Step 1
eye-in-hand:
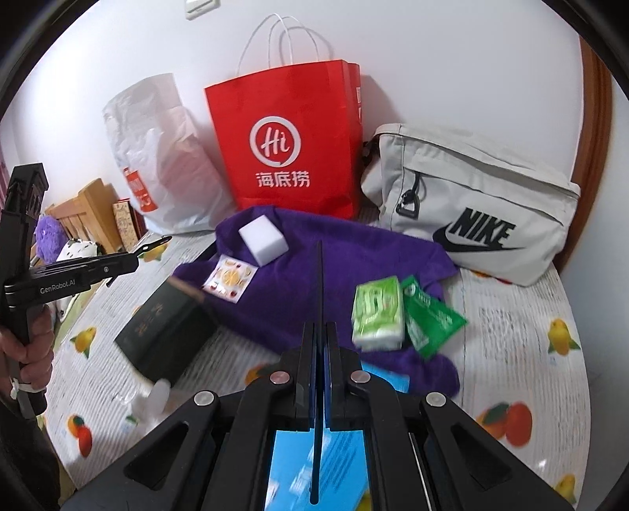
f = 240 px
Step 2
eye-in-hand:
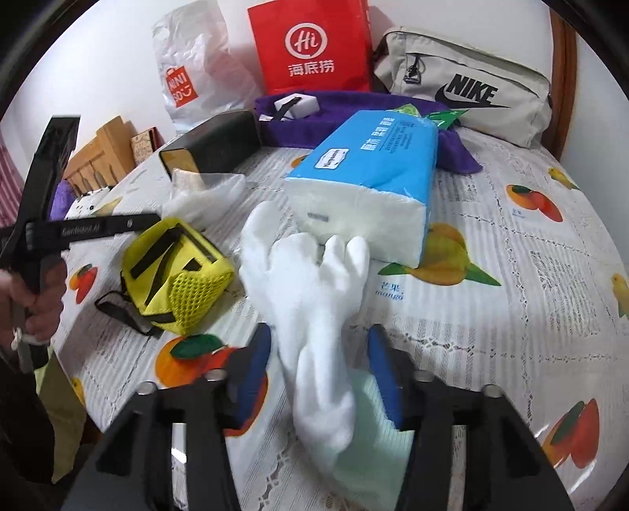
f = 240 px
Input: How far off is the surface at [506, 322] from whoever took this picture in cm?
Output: It's about 11.7cm away.
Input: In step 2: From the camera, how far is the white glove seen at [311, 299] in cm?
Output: The camera is 11.2cm from the white glove seen at [311, 299].
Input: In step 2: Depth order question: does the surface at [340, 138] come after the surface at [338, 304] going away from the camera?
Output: Yes
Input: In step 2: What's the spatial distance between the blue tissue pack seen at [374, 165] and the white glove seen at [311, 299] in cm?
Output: That's roughly 8.6cm.
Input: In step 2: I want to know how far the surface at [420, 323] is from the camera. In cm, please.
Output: It's roughly 12.8cm from the lens.
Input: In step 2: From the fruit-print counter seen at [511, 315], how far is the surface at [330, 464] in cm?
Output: 13.9cm or so.
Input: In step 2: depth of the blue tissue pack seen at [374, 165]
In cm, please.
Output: The blue tissue pack seen at [374, 165] sits about 13.3cm away.
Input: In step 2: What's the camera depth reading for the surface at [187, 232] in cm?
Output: It's roughly 17.3cm from the lens.
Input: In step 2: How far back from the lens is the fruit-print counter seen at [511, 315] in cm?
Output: Depth: 11.9cm.
